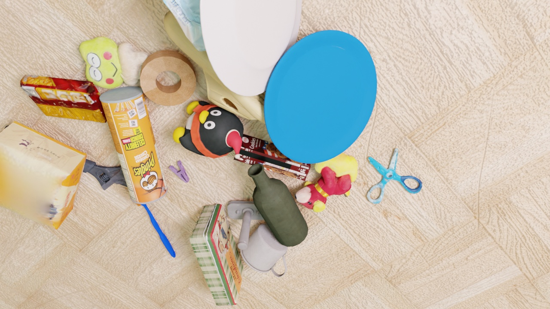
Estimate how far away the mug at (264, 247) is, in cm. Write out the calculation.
Edge pixels: (249, 236), (285, 272)
Physical size across the line of sight ≈ 10.9 cm
Apparent size = √((285 - 249)² + (272 - 236)²) = 51 px
Focal length ≈ 390 px
Depth = focal length · physical size / apparent size = 390 · 10.9 / 51 = 83.4 cm
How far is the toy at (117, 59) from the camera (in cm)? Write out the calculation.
Edge pixels: (81, 55), (148, 55)
Physical size across the line of sight ≈ 11.6 cm
Apparent size = 148 - 81 = 67 px
Depth = focal length · physical size / apparent size = 390 · 11.6 / 67 = 67.5 cm
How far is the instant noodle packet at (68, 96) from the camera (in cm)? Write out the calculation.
Edge pixels: (21, 87), (99, 97)
Physical size across the line of sight ≈ 14.2 cm
Apparent size = √((99 - 21)² + (97 - 87)²) = 79 px
Depth = focal length · physical size / apparent size = 390 · 14.2 / 79 = 70.1 cm
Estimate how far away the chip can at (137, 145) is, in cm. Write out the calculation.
Edge pixels: (118, 87), (154, 201)
Physical size across the line of sight ≈ 22.6 cm
Apparent size = √((154 - 118)² + (201 - 87)²) = 120 px
Depth = focal length · physical size / apparent size = 390 · 22.6 / 120 = 73.5 cm
